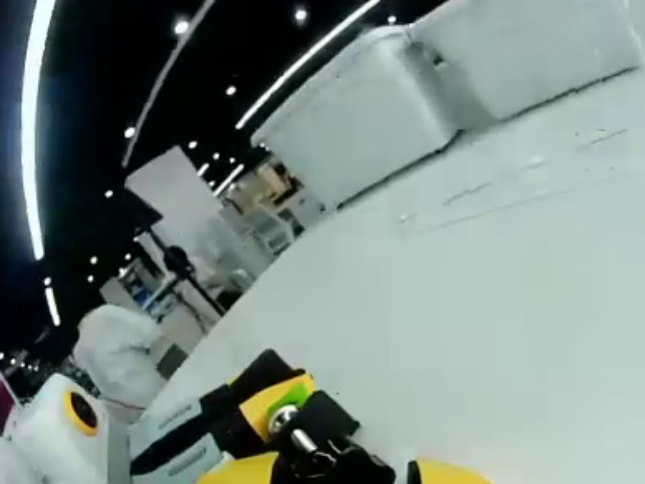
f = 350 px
* **the point at column 511, row 206 observed depth:** 10.3 in
* **the point at column 425, row 302 observed depth:** 8.9 in
* **the point at column 428, row 408 compared to the point at column 576, row 367, nearer:** the point at column 576, row 367
* **the point at column 594, row 198/the point at column 440, row 368 farther from lens:** the point at column 594, row 198
* **sensor-to-point at column 450, row 45 distance:** 20.1 in
